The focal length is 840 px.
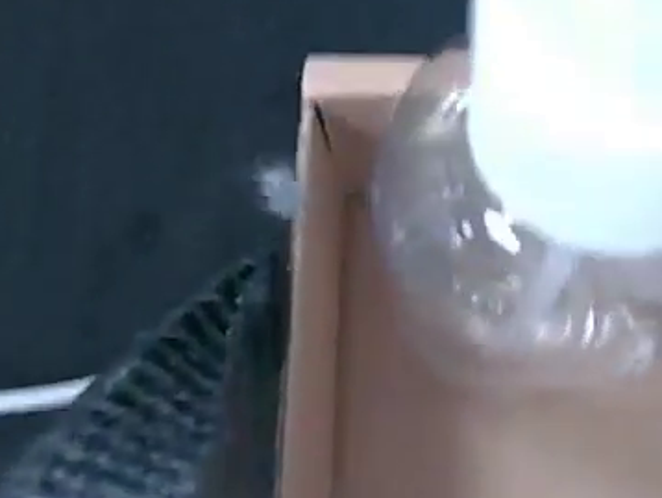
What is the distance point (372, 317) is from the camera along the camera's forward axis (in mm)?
172

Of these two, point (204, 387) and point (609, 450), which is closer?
point (204, 387)

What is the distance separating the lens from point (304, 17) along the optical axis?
178mm

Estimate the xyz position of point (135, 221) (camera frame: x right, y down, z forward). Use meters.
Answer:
(-0.040, -0.006, 0.176)

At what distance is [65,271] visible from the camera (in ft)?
0.579

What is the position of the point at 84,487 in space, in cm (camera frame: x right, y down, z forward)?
(-2.4, 2.3, 8.6)

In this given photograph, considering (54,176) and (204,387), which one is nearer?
(204,387)

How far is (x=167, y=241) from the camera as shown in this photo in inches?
6.86

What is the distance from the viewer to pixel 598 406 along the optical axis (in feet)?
0.539

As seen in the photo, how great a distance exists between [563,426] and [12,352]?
0.110 metres

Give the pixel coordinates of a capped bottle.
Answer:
[453, 237]

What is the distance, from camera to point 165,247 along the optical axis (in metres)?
0.174

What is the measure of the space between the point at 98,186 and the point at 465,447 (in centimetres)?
9.1

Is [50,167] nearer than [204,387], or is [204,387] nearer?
[204,387]

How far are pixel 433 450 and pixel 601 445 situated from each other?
0.032 meters

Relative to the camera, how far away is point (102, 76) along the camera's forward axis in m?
0.182

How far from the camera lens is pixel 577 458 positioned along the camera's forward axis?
6.42 inches
